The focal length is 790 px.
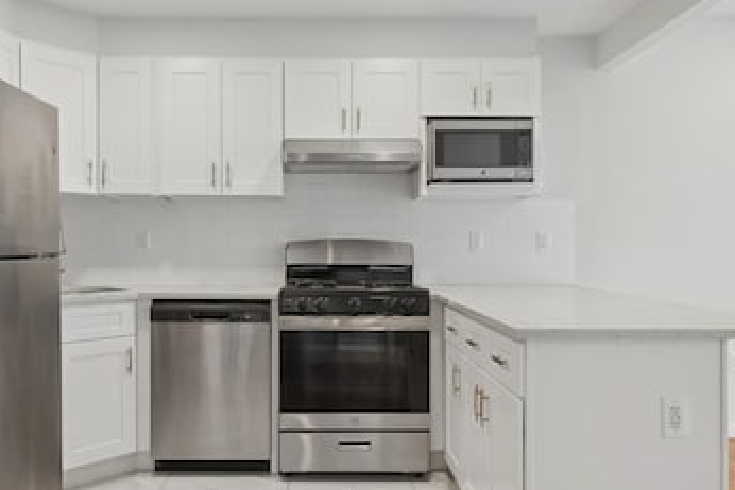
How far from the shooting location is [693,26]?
4755 millimetres

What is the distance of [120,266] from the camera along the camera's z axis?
4.47 m

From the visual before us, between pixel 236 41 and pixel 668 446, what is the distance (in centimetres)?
306

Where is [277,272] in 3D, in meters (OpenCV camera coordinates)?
(-0.53, 0.16, 4.55)

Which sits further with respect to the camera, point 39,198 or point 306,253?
point 306,253

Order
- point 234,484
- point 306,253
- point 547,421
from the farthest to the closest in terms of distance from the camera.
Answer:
point 306,253 > point 234,484 > point 547,421

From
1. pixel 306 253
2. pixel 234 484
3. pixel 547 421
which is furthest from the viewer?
pixel 306 253

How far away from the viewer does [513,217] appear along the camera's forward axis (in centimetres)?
466

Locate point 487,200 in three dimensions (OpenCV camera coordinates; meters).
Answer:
(0.68, -0.25, 4.58)

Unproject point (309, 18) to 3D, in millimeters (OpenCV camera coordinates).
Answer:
(-328, -1244, 4317)

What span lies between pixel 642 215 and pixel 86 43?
10.9ft

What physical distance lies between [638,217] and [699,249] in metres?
0.40

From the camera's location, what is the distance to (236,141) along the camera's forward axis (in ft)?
13.9

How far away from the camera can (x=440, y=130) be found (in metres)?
4.19

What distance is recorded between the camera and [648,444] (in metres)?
2.35

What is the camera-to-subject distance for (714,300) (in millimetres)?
4795

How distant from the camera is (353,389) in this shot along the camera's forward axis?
3.91 m

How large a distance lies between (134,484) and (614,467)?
235cm

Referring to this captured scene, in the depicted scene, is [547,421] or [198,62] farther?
[198,62]

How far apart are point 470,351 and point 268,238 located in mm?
1747

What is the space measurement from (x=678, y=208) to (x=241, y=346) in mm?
2723

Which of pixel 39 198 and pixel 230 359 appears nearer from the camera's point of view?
pixel 39 198

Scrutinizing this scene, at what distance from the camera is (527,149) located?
13.9ft
